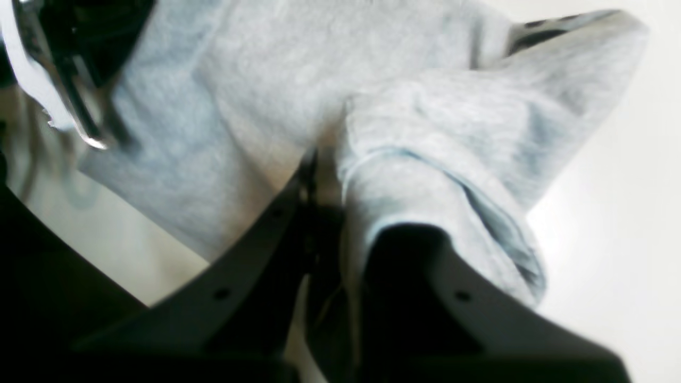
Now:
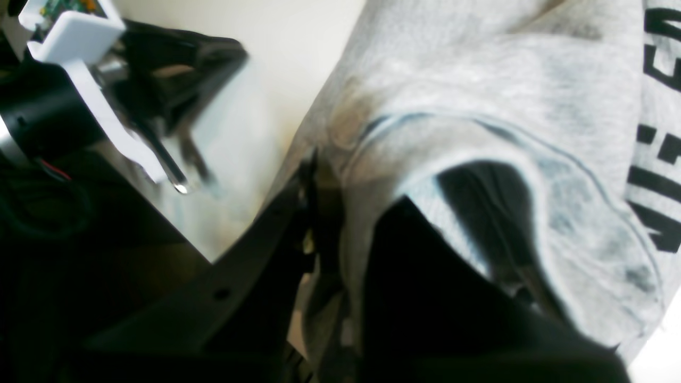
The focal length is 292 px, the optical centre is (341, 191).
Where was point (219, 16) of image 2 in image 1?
out of view
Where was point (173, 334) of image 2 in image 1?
on the gripper
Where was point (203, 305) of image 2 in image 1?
on the gripper
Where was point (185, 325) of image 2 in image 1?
on the gripper
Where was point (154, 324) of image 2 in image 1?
on the gripper
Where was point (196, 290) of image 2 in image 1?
on the gripper
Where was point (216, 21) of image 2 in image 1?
out of view
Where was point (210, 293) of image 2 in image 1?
on the gripper
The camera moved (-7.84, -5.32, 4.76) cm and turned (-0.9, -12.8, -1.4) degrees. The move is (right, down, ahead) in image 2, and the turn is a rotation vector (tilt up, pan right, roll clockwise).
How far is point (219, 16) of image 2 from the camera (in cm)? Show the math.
Match in image 1: out of view, so can't triangulate
Depth by eye: about 26.2 cm
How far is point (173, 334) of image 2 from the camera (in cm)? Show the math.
Match in image 1: it moves with the camera, so can't triangulate
Depth by eye: about 4.8 cm
